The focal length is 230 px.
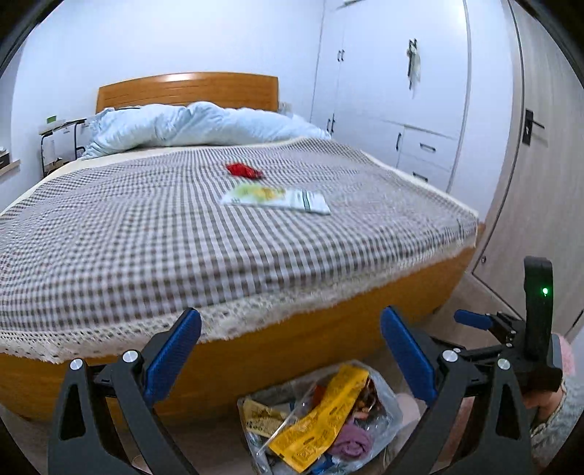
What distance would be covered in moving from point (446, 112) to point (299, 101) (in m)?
1.57

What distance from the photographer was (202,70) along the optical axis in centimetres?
144.7

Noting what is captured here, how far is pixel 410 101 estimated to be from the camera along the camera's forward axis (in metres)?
1.08

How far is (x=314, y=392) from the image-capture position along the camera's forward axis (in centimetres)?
35.1

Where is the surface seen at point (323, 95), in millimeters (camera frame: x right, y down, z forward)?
(347, -1503, 1871)

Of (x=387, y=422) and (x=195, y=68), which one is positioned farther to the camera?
(x=195, y=68)

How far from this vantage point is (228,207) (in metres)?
0.31

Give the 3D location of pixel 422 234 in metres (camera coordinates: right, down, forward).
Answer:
(0.238, -0.021, 0.350)

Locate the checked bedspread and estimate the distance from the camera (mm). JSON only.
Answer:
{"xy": [183, 234], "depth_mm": 239}

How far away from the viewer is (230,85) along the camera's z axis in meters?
1.60

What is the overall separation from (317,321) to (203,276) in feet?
0.51

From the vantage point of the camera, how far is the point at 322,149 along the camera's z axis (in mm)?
957

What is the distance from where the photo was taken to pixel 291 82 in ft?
6.08

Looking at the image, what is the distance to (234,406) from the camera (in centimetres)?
34.3

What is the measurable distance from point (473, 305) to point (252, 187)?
114.0cm

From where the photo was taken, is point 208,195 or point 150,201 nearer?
point 150,201

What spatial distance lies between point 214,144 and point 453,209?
1.01 m
